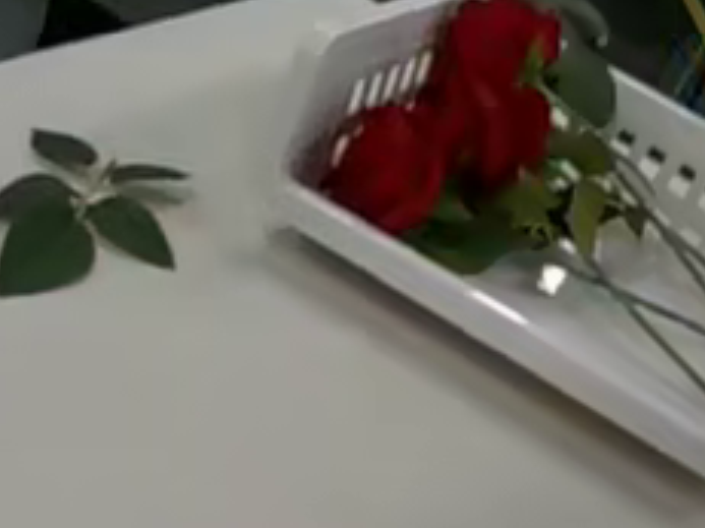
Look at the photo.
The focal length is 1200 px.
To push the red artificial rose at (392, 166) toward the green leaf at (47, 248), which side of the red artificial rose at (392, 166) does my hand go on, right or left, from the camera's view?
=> Right
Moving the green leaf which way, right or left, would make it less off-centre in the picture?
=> Right
